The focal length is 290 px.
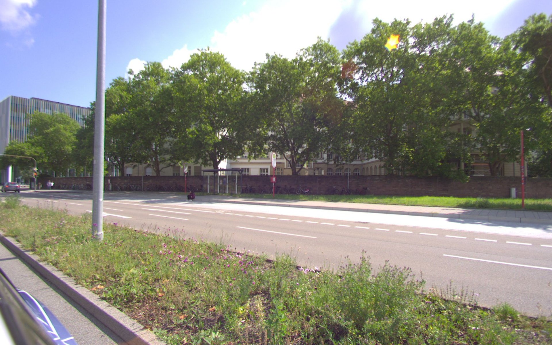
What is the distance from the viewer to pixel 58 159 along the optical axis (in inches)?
2254

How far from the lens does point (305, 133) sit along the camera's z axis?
28.2m

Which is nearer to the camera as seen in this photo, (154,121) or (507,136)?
(507,136)

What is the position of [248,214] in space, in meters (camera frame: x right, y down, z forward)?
(-1.18, 2.12, 14.42)

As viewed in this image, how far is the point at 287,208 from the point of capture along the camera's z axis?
18.0 meters

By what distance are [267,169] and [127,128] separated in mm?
37160

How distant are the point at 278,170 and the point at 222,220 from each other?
56.0 metres

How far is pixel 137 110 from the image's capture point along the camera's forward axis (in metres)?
40.3

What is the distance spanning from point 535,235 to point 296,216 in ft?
27.7

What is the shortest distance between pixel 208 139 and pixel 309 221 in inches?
822

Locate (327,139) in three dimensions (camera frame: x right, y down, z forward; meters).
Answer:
(5.41, -3.06, 28.04)

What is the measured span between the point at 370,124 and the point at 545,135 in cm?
1492

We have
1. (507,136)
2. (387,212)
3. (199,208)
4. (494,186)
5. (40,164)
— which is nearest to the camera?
(387,212)

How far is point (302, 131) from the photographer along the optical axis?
28.0m

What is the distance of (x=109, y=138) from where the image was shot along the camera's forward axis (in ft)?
125

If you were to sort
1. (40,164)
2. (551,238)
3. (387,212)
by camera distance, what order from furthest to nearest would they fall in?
1. (40,164)
2. (387,212)
3. (551,238)

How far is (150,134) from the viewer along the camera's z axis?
33.1 m

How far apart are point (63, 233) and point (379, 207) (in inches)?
547

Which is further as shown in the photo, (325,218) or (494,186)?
(494,186)

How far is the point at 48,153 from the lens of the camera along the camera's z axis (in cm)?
5728

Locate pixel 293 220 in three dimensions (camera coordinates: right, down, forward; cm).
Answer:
(93, 201, 1203)

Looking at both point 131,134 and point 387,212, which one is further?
point 131,134

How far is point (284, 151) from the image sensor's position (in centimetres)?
3491
